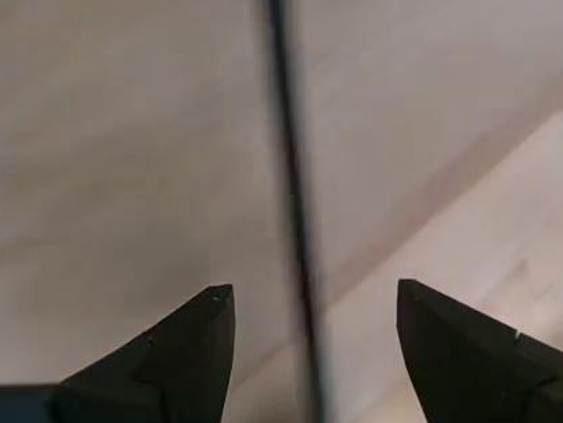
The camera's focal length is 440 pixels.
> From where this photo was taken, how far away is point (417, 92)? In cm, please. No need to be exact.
14 centimetres.
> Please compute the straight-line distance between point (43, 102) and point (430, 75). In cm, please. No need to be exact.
11 centimetres.
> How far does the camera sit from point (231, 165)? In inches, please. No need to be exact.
4 inches.
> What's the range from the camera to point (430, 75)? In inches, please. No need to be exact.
5 inches.
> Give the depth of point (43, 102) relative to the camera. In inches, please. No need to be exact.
3 inches.
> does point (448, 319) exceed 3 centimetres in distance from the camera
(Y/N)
Y.
